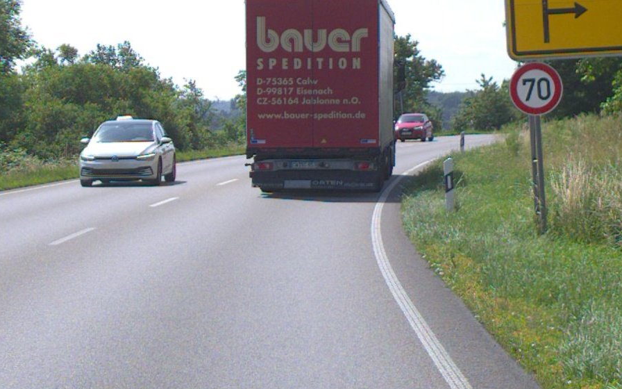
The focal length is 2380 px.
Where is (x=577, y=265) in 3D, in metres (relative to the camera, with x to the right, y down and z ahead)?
(2.28, 0.61, 20.54)

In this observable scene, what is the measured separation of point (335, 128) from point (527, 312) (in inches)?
1045

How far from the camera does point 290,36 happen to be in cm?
4421

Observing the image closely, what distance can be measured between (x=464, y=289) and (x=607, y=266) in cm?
129

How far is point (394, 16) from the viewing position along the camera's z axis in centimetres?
4373

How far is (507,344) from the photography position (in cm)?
1618

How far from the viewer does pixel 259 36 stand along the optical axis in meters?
43.8

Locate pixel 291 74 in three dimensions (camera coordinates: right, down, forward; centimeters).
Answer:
(-37, -221, 4427)

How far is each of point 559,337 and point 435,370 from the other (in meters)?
1.76

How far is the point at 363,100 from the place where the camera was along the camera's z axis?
1741 inches

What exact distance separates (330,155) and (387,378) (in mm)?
36991

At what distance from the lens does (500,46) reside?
26.5m

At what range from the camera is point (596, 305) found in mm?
17413

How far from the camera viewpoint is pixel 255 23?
44183mm

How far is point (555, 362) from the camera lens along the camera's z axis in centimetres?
1434

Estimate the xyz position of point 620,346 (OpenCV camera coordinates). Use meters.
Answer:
(1.83, 0.90, 14.21)
